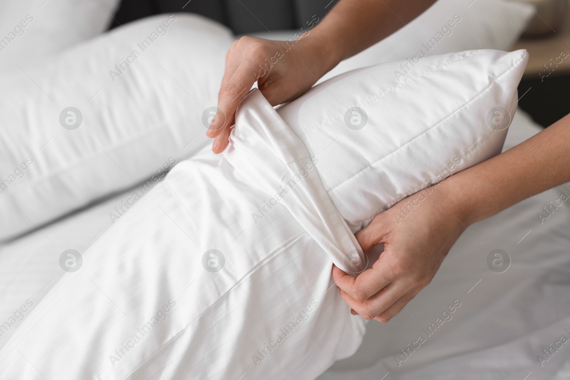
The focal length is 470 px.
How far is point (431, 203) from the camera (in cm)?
59.2
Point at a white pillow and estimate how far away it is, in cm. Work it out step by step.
Location: (406, 125)
Opposite edges: (238, 125), (520, 77)
Size in the image = sqrt((520 - 238)^2 + (125 - 77)^2) = 286 px
Actual size ≈ 36.0 cm
Depth = focal length * actual size / size in the image = 470 * 36.0 / 286 = 59.2 cm
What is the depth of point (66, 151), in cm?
84.4
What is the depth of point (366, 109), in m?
0.600
